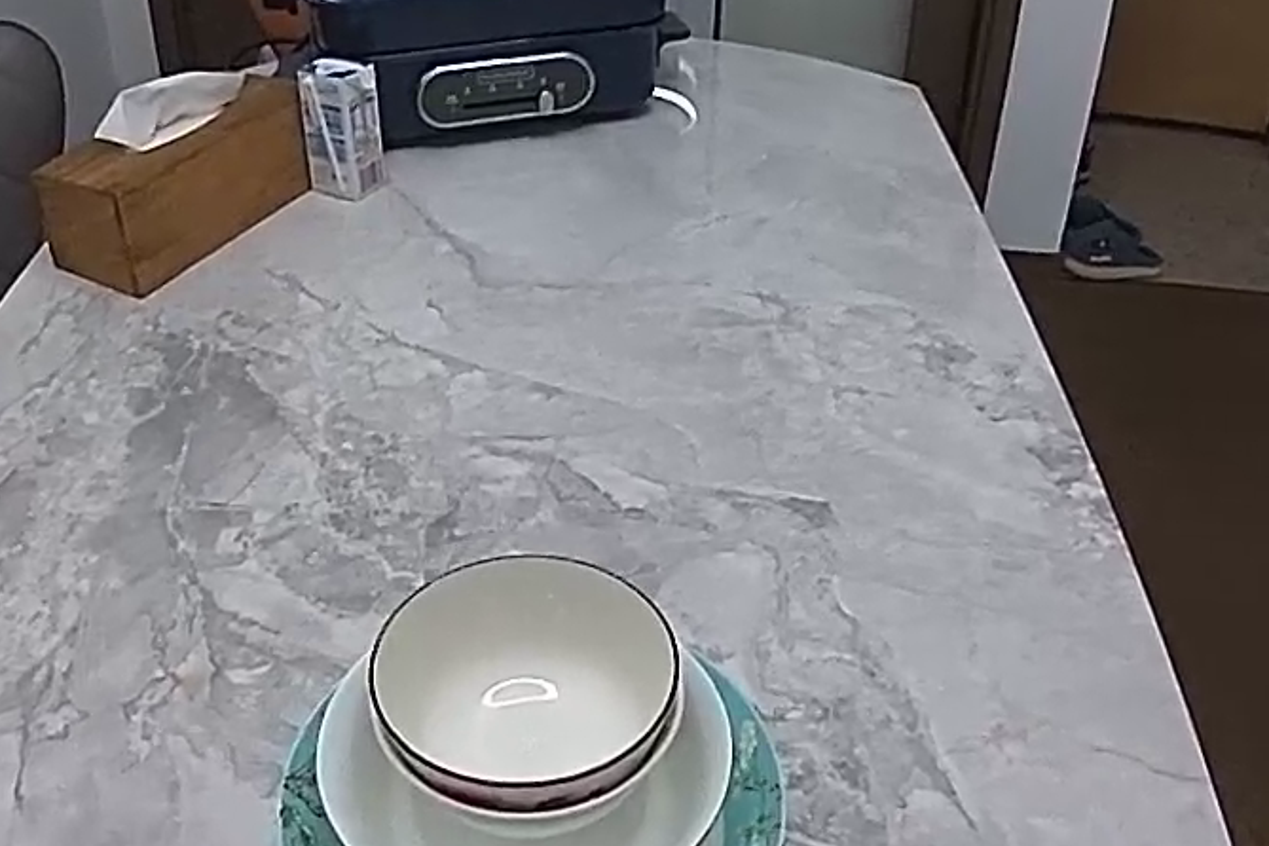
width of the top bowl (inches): 5
